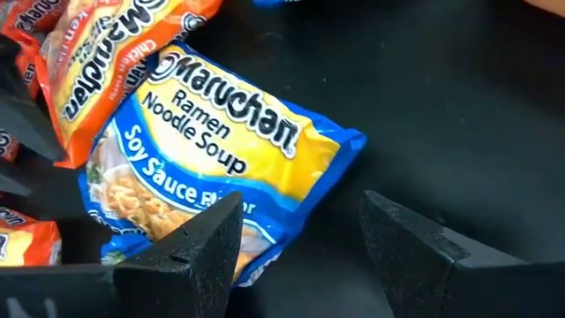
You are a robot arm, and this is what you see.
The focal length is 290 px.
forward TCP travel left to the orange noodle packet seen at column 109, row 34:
7.3 centimetres.
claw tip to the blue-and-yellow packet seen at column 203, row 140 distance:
6.3 centimetres.
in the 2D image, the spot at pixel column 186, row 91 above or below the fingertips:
Above.
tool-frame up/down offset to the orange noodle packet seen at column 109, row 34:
6.3 centimetres up.
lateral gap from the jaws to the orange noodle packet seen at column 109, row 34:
10.3 centimetres left.
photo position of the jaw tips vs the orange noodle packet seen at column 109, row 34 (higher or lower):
Lower.
